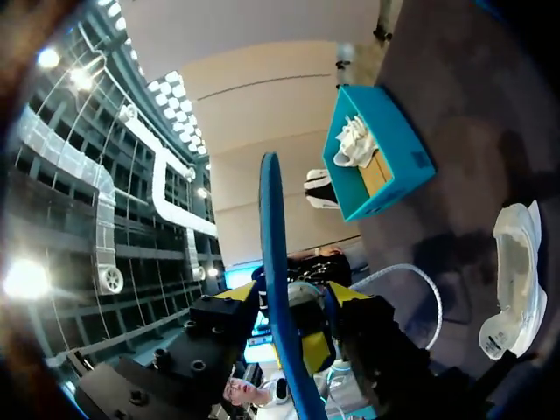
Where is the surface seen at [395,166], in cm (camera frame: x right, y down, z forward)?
(20.7, -9.7, 31.9)

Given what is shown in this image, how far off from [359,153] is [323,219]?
1.524m

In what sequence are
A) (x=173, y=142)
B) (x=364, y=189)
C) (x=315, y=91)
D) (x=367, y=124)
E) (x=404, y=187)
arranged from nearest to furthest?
(x=367, y=124) < (x=404, y=187) < (x=364, y=189) < (x=315, y=91) < (x=173, y=142)

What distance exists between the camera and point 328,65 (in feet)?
5.233

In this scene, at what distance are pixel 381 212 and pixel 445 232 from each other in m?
0.310

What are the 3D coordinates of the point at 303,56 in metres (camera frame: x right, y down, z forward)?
(0.116, -1.736, 1.457)

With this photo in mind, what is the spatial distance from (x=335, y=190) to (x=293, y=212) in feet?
4.484

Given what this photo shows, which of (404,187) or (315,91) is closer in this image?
(404,187)

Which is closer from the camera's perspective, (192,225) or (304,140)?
(304,140)

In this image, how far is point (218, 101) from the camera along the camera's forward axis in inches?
65.44

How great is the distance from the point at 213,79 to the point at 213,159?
1.047 m

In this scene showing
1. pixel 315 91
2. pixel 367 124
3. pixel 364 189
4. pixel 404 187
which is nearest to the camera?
pixel 367 124

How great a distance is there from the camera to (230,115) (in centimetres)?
185.7

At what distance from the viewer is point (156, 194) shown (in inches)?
188.96

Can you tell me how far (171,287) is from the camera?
5.809 m

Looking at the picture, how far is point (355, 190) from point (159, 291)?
300.06 inches

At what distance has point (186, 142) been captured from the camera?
230.73 inches

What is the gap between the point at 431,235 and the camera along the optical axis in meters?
0.382

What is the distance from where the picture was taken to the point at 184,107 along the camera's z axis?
182.31 inches

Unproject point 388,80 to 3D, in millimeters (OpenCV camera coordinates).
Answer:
(267, -375, 356)

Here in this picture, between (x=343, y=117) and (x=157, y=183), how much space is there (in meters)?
6.365

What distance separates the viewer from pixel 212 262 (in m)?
7.241

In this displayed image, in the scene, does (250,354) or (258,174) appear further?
(258,174)
